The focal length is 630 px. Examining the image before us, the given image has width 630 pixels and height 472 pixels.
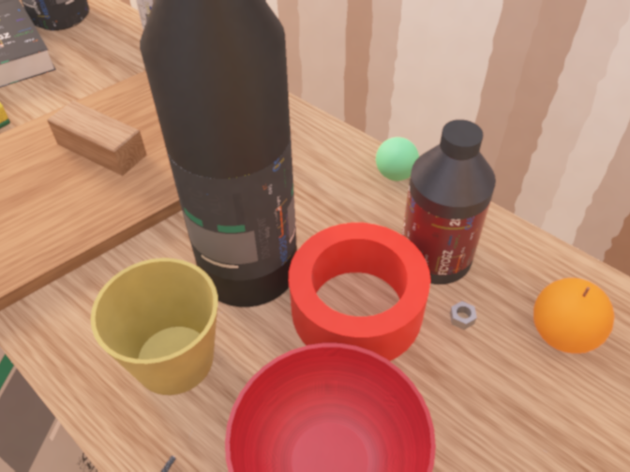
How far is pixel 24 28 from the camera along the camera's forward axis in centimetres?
75.9

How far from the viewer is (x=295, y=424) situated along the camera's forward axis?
467 mm

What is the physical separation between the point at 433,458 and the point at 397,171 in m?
0.286

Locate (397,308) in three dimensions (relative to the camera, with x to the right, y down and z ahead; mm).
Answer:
(63, 55, 479)

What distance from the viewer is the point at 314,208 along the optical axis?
610 millimetres

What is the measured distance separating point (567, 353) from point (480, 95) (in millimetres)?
571

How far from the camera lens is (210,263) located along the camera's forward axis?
1.643 ft

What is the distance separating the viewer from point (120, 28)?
2.652 ft

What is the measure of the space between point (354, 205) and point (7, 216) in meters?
0.321

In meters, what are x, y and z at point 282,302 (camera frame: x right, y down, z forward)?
(-0.027, 0.057, 0.541)

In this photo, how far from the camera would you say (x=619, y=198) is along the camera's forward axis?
92.3 cm

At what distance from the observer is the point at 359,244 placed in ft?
1.737

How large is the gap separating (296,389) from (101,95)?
0.416 m

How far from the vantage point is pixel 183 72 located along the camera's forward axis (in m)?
0.359

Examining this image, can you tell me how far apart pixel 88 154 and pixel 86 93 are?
0.446 ft

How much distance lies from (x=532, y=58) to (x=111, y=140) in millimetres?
591

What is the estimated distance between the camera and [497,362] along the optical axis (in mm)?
502

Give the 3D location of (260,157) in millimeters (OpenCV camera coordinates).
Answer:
(-36, -51, 415)
